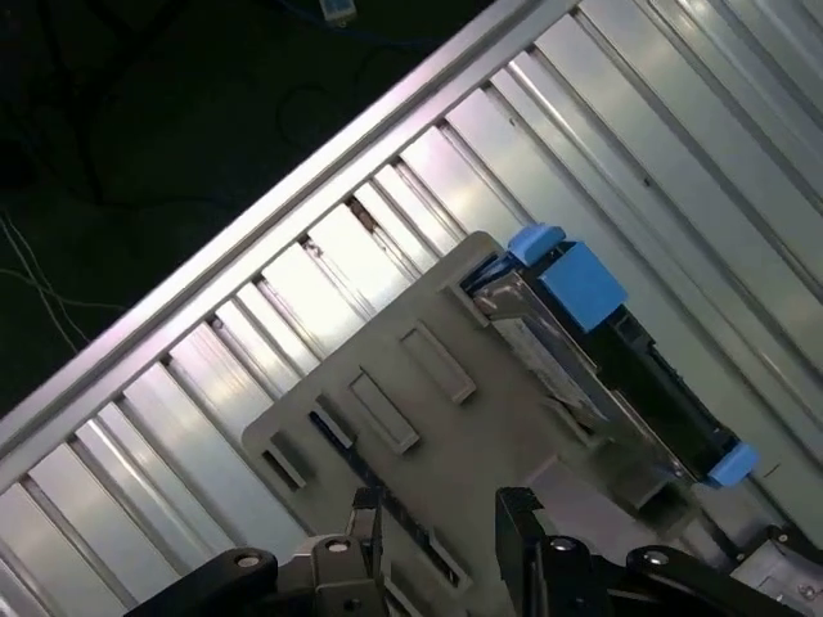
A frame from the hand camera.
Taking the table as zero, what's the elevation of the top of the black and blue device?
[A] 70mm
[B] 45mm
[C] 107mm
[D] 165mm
D
